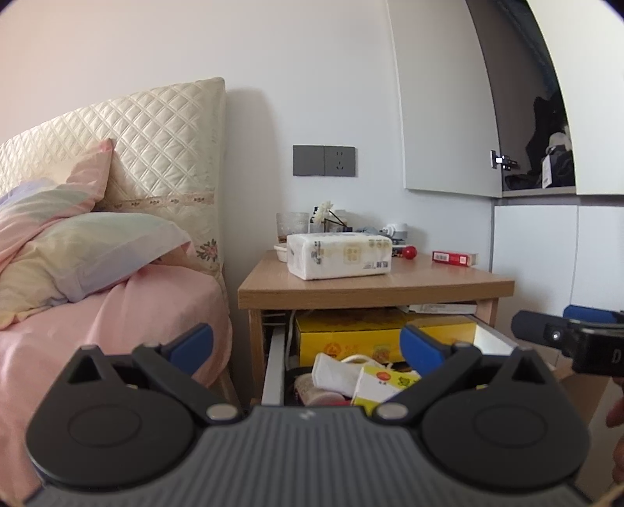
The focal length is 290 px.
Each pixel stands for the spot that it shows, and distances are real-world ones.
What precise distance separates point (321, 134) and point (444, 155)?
35.6cm

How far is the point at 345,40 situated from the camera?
26.75 inches

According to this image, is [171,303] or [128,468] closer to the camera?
[128,468]

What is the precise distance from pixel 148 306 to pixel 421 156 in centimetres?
73.9

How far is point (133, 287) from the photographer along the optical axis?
0.355 metres

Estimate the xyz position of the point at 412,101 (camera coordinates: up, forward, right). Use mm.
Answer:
(452, 698, 294)

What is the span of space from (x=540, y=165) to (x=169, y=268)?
1.026 m

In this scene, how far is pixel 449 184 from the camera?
2.417 feet

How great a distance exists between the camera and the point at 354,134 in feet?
2.390

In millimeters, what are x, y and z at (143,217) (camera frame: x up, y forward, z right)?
(72, 431, -284)

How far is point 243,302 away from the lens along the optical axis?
1.070 feet

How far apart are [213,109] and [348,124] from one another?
1.181ft

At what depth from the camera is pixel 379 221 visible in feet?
2.515

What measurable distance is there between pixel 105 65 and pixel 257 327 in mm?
1021

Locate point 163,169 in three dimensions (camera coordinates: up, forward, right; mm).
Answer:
(207, 584, -338)

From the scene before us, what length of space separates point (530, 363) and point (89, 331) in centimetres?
32.9

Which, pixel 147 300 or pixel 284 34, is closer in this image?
pixel 147 300

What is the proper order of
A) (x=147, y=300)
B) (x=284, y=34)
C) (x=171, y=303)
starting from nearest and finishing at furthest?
(x=147, y=300)
(x=171, y=303)
(x=284, y=34)

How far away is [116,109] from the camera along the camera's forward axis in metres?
0.567

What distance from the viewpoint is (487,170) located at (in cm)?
72.9

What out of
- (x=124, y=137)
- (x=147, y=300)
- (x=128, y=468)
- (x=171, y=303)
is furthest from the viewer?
(x=124, y=137)

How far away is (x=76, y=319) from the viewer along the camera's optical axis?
0.228 m

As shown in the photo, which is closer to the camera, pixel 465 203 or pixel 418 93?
pixel 418 93
